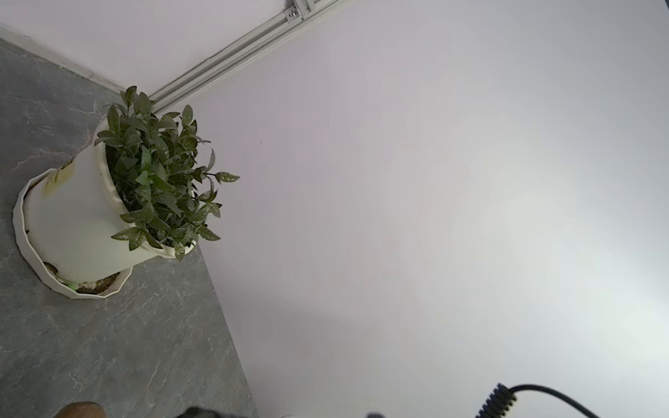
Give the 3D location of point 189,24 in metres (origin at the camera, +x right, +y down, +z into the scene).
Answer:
(-0.274, -0.323, 0.678)

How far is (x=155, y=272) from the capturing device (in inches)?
22.60

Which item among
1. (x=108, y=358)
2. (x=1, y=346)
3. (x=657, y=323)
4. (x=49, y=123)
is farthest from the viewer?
(x=657, y=323)

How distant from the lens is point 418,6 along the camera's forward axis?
785 mm

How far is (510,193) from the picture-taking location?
750mm

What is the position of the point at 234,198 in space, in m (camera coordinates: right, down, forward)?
(-0.221, -0.022, 0.791)

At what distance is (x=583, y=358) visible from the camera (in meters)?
0.723

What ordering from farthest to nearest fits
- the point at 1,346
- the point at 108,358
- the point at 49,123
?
the point at 49,123 > the point at 108,358 > the point at 1,346

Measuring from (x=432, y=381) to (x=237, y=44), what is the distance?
2.494 feet

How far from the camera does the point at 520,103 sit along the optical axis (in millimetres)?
757

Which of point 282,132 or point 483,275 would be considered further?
point 282,132

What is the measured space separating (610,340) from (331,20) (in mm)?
766

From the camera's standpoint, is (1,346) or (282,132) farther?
(282,132)

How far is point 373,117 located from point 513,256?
14.22 inches

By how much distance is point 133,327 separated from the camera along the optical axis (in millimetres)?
480

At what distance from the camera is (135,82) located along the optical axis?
0.740 m

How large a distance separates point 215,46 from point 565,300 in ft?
2.682

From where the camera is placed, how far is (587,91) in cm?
74.6

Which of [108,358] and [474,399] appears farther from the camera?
[474,399]

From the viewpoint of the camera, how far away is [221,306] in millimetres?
771

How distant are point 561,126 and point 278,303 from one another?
2.020ft

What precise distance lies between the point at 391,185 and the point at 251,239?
307 millimetres

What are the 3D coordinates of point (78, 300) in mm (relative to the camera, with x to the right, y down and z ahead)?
(-312, 104, 407)
